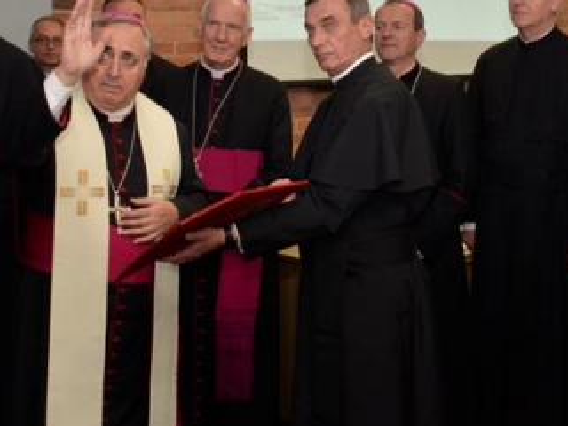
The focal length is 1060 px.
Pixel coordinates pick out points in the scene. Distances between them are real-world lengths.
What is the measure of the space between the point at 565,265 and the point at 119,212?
6.46 feet

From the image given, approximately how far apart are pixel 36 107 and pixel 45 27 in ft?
6.64

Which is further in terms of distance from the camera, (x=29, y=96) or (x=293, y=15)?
(x=293, y=15)

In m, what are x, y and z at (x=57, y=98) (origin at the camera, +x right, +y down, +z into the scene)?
(-0.62, -0.31, 2.91)

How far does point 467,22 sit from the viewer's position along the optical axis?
687cm

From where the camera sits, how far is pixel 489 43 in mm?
6971

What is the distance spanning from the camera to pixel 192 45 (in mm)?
5704

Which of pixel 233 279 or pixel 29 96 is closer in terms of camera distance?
pixel 29 96

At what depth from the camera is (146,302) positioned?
3.18 m

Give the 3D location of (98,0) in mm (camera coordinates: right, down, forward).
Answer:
(-938, -1074, 5341)

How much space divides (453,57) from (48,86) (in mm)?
4358

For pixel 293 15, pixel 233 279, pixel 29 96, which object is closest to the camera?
pixel 29 96

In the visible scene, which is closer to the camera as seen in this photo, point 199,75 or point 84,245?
point 84,245

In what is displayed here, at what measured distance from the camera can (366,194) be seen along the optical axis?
122 inches

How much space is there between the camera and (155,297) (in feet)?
10.5

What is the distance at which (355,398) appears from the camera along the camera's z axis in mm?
3111

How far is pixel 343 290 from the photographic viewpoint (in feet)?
10.3

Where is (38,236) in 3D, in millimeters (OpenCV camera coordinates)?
(-709, 67, 3101)

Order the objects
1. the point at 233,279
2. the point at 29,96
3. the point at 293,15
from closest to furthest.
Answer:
the point at 29,96, the point at 233,279, the point at 293,15

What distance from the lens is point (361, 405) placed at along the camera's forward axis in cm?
311

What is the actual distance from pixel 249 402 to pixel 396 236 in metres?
1.30

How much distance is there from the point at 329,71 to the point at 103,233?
848mm

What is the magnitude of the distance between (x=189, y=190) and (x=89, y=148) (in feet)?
1.28
